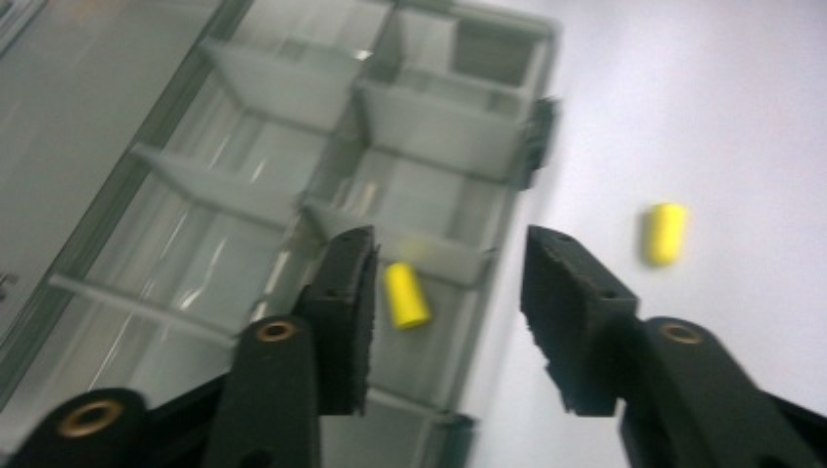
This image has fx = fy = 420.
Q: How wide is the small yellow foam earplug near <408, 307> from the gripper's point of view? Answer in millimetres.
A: Around 12 millimetres.
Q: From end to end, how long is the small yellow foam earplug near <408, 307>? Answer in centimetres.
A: Around 2.4 centimetres.
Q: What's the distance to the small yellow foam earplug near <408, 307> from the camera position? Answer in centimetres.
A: Around 14.9 centimetres.
